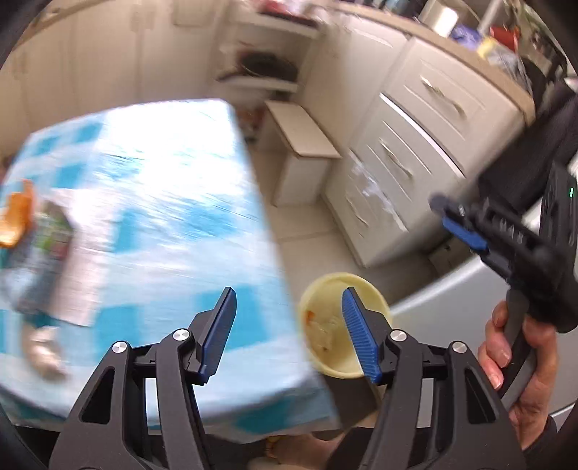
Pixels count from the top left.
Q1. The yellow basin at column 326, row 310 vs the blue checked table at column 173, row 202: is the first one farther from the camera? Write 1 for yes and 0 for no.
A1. 1

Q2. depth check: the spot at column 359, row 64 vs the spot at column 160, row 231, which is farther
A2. The spot at column 359, row 64.

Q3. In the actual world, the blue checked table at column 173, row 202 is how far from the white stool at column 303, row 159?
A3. Approx. 20.6 inches.

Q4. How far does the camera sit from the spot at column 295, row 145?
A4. Approx. 25.5 inches.

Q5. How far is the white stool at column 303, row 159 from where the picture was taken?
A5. Approx. 26.3 inches.

